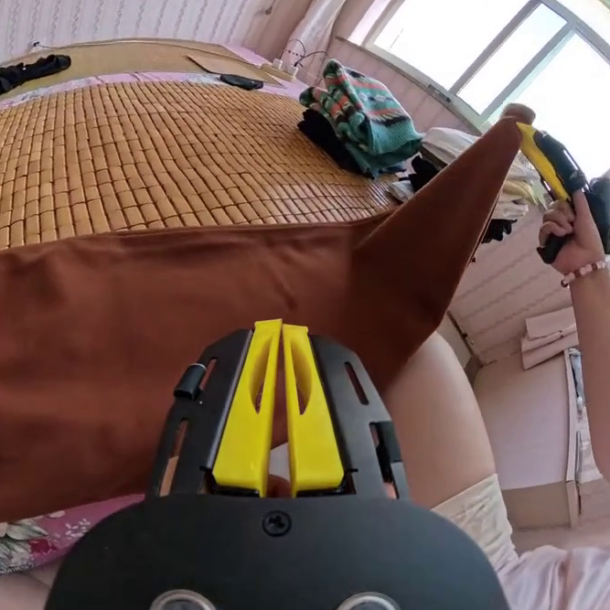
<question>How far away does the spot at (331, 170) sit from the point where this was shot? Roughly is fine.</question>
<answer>28 inches</answer>
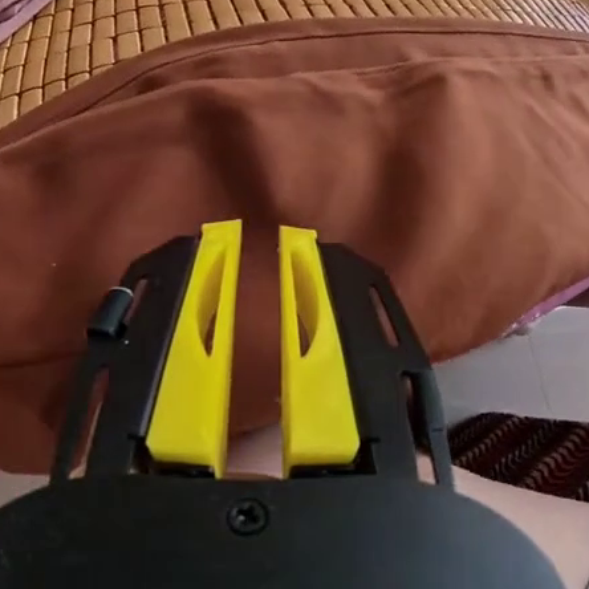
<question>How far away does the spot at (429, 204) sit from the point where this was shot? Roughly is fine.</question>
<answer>10 inches</answer>
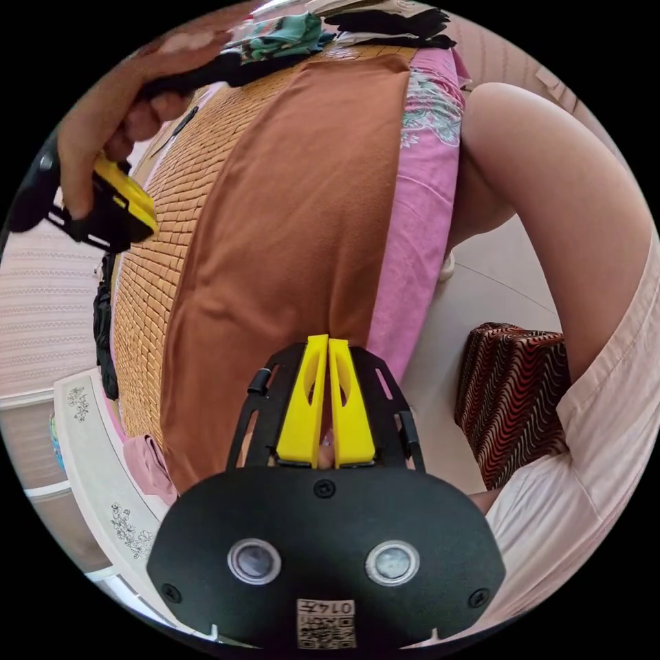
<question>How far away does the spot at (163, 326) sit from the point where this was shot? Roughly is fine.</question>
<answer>13 inches</answer>
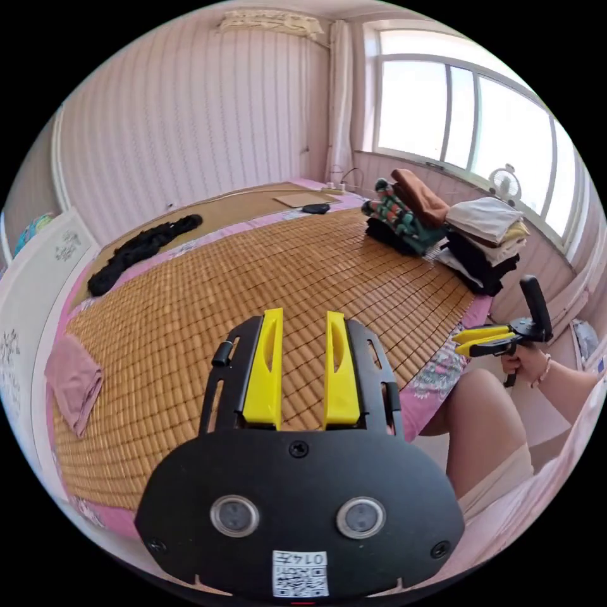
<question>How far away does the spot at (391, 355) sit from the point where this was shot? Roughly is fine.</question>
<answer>16 inches</answer>
